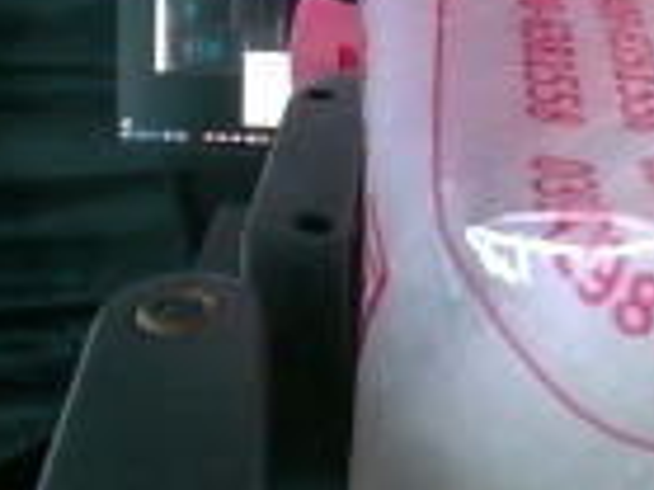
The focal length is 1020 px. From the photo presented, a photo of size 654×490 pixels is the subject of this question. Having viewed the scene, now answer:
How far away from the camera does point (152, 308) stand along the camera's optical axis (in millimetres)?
80

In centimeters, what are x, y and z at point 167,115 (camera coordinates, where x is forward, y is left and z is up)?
(197.9, 29.9, 25.0)

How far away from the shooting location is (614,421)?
2.53 inches

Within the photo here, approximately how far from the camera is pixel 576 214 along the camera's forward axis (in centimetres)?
6.6

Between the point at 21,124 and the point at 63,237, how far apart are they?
0.26 meters

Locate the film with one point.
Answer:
[628, 369]

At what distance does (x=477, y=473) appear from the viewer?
0.228ft

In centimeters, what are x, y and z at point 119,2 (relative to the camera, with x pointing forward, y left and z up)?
(193.7, 38.3, 45.8)

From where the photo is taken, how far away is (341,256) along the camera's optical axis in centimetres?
8.6

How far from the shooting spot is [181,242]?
2241mm

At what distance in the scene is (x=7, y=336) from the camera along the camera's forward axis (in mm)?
2340

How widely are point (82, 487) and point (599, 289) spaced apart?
0.03 m

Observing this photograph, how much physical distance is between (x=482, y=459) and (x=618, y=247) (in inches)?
0.68

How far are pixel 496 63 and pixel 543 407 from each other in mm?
26

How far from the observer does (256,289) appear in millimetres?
84
